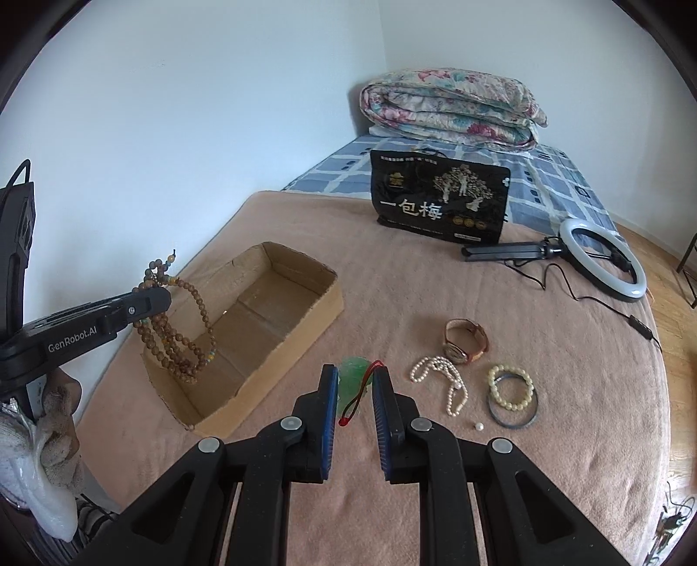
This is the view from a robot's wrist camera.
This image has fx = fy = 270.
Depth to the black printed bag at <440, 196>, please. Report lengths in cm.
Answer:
Depth: 40.3 cm.
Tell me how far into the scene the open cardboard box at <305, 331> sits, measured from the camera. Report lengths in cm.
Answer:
Maybe 30.8 cm.
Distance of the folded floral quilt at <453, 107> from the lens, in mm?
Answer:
I'd estimate 768 mm.
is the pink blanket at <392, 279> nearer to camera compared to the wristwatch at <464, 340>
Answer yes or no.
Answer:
No.
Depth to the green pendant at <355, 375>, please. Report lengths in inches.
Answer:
Depth: 5.1 in.
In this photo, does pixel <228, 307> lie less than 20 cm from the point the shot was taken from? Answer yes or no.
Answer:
No.
